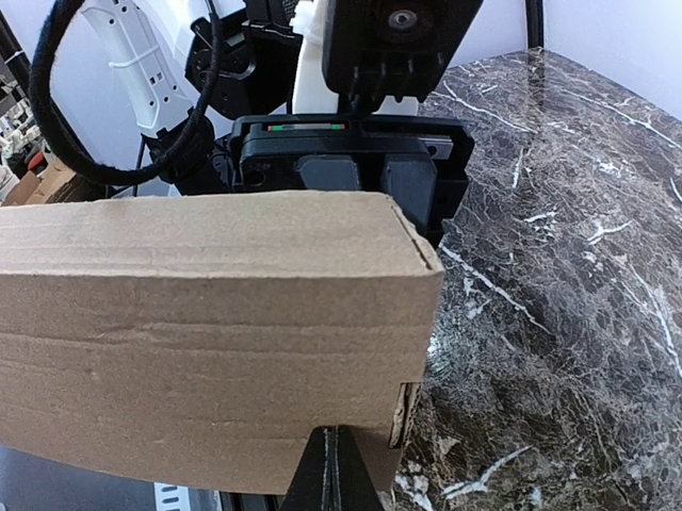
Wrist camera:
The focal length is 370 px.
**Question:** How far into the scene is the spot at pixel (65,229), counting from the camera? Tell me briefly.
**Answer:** Looks like 0.084 meters.

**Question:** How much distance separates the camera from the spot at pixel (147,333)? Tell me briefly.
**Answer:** About 0.073 meters.

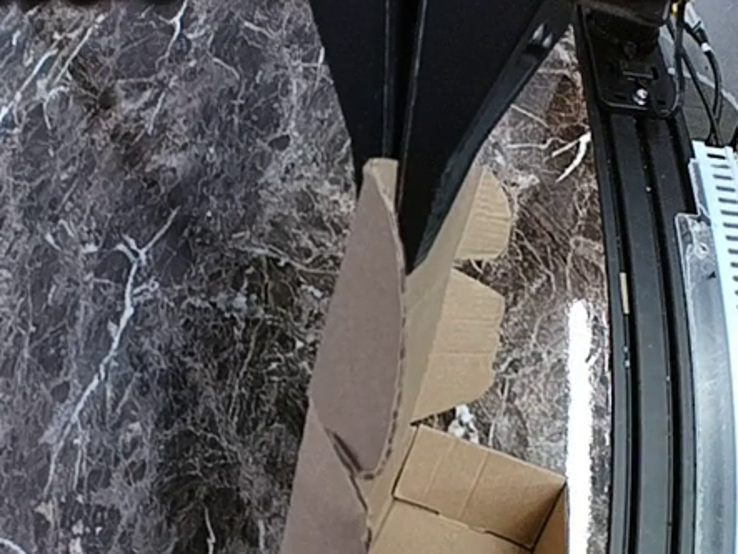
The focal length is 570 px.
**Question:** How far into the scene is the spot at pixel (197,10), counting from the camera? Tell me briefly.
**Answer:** Looks like 0.519 meters.

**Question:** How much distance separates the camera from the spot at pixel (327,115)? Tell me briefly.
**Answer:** About 0.440 meters.

